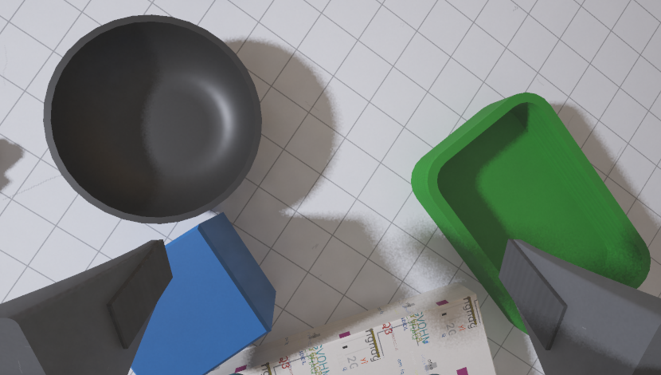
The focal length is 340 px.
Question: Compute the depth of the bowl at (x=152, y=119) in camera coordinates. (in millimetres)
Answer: 173 millimetres

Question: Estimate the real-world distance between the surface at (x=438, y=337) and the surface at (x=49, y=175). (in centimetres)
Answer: 21.2 centimetres

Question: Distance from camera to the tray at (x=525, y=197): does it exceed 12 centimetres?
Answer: Yes

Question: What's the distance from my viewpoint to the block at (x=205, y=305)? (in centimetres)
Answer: 13.3 centimetres

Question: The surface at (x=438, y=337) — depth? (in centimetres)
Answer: 17.5 centimetres

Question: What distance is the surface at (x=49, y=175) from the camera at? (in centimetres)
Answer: 17.2 centimetres

